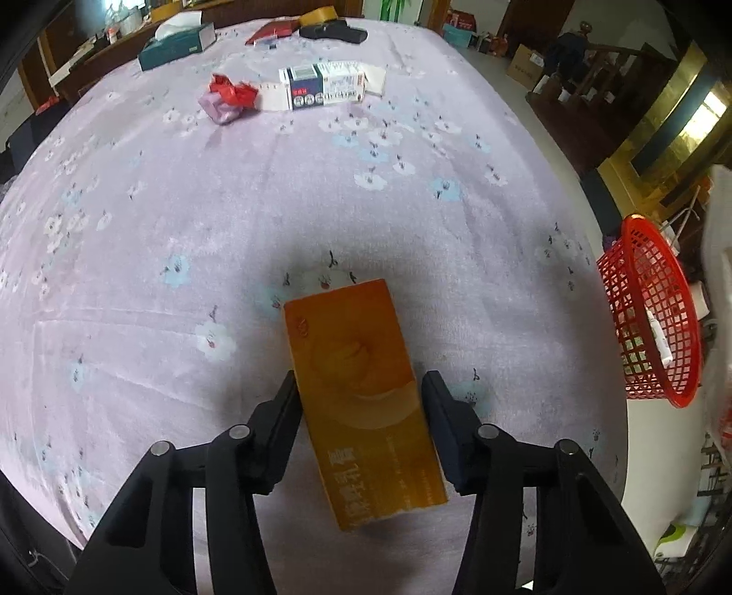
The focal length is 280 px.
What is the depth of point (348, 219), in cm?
16.4
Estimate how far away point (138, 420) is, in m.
0.107
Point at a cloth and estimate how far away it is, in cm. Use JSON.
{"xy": [158, 234], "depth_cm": 15.0}
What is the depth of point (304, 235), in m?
0.157
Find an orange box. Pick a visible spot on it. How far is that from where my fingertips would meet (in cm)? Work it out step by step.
Where the fingertips would meet: pixel (363, 377), depth ≈ 13.1 cm
Orange box: pixel (367, 426), depth ≈ 9.6 cm
Forward = object depth - fingertip depth = 9.6 - 13.1 = -3.5 cm
Right of the fingertips ≈ 0.1 cm
Down from the fingertips ≈ 1.0 cm
Distance = √(forward² + right² + down²) = √((-3.5)² + 0.1² + 1.0²) = 3.6 cm
